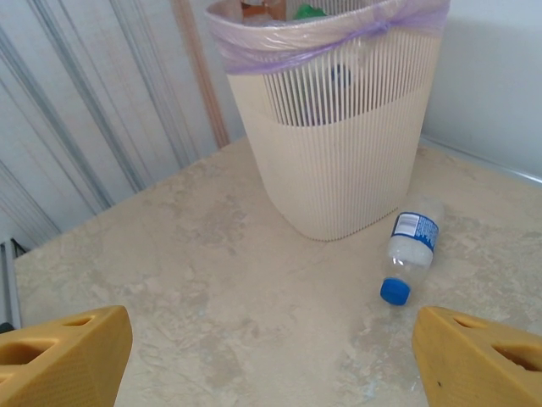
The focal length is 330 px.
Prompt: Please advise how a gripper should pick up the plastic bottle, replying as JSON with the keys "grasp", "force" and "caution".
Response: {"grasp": "close the fingers across the sides of the bottle's body, near its middle", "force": "gentle to moderate", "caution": "the thin plastic may crush or roll, and the bin is close by"}

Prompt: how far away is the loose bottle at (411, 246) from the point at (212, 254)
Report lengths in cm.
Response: 28.3 cm

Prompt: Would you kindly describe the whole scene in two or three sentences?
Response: A cream-coloured ribbed bin with a translucent purple-edged liner stands on a mottled beige floor, with some rubbish visible at its top. Striped wallpaper or fabric is behind it on the left, and a plain pale surface is on the right. A clear bottle with a blue cap and label lies by the bin, and two yellow gripper fingers reach in from the bottom corners.

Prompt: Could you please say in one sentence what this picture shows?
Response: A clear plastic bottle with a blue cap lies on a beige floor beside a cream-coloured waste bin, with the gripper's yellow fingers at the lower edges.

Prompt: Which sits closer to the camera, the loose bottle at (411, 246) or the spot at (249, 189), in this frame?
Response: The loose bottle at (411, 246)

